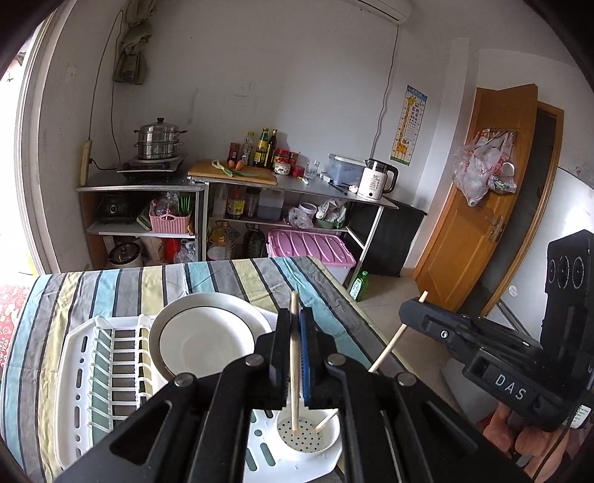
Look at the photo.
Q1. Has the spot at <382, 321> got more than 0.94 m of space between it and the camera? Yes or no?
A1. yes

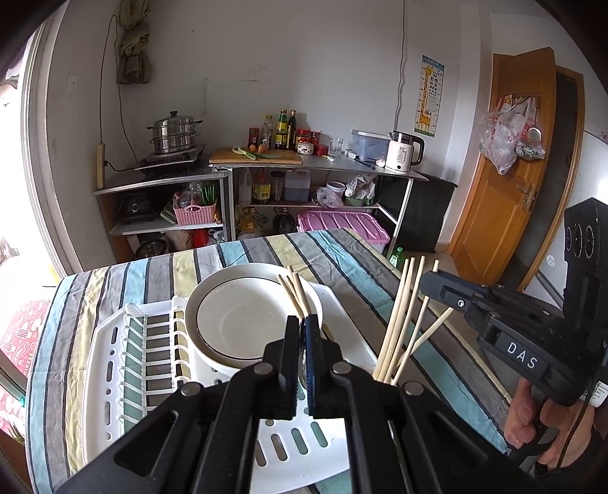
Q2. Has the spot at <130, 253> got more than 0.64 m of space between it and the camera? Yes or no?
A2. yes

